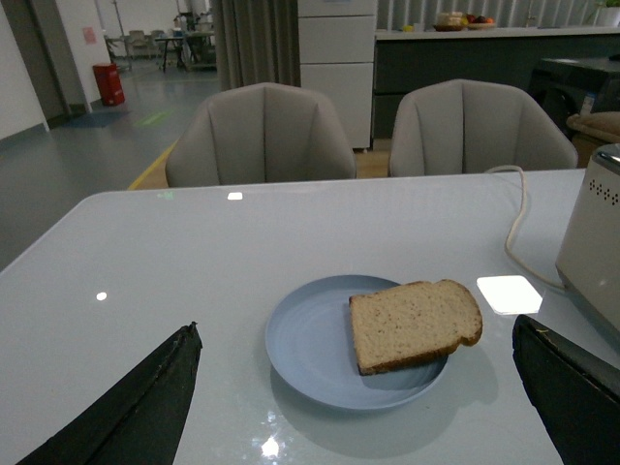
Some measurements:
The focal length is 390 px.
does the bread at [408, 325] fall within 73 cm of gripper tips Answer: Yes
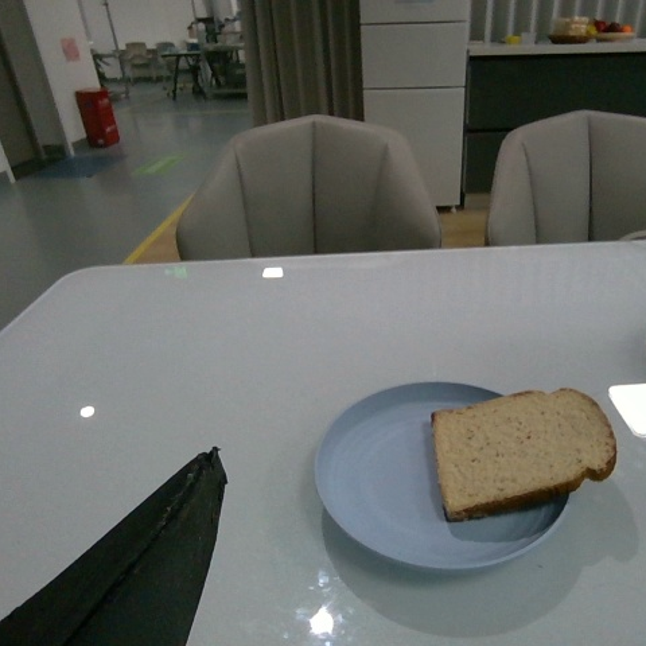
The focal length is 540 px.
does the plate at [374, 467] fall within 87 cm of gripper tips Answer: Yes
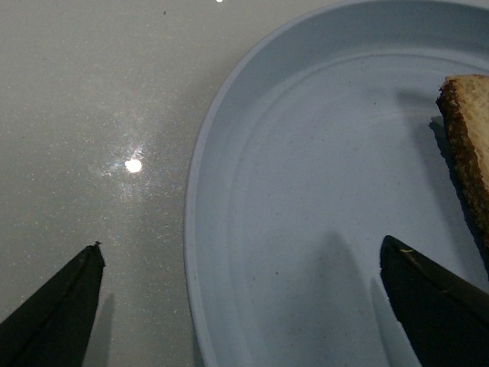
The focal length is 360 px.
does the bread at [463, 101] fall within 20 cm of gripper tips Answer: Yes
